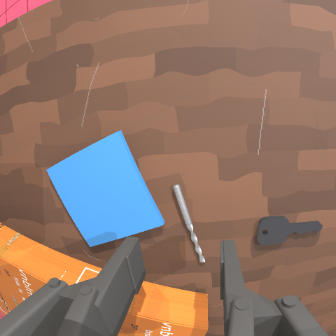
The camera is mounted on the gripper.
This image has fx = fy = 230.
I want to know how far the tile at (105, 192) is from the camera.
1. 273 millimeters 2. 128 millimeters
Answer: 2
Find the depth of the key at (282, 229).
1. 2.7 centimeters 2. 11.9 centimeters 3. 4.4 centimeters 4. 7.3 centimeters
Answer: 2
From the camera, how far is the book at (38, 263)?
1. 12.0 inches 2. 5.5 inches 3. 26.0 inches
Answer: 2
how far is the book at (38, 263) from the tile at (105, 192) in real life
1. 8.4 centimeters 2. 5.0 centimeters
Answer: 1
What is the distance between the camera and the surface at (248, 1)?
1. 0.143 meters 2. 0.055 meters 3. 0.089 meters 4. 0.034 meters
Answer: 3
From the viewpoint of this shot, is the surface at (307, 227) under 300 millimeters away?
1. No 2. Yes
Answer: 2
